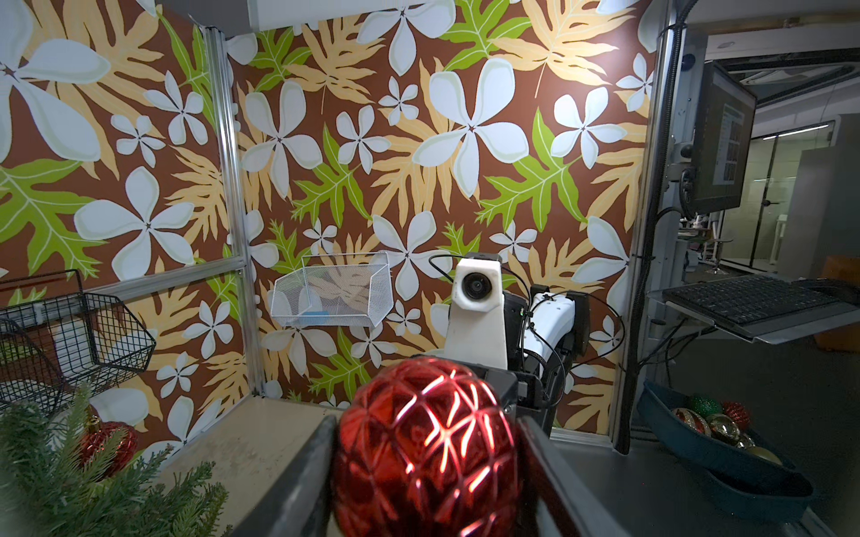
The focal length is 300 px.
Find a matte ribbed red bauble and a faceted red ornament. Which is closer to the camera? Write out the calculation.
Matte ribbed red bauble: pixel (733, 409), depth ≈ 64.3 cm
Faceted red ornament: pixel (425, 476), depth ≈ 6.6 cm
Depths: 6.6 < 64.3
Answer: faceted red ornament
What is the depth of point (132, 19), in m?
0.601
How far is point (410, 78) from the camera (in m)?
0.682
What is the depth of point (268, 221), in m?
0.852
